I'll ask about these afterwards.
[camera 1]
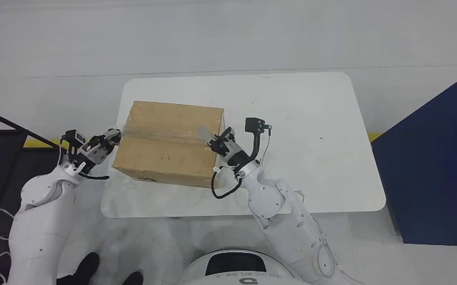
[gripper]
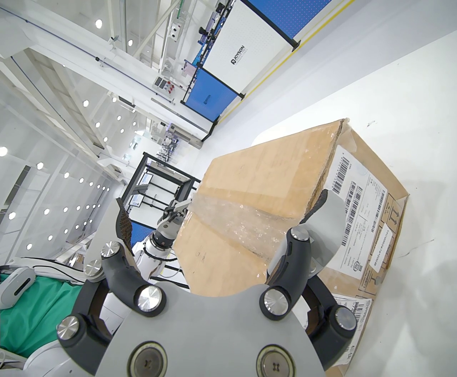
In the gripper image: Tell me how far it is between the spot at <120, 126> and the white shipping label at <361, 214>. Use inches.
~252.9 inches.
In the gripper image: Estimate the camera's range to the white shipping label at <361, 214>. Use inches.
~6.4 inches.
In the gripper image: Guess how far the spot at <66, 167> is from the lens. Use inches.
~178.0 inches.
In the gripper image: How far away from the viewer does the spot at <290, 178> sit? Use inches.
~6.5 inches.
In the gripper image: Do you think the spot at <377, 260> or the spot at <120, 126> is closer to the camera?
The spot at <377, 260>.
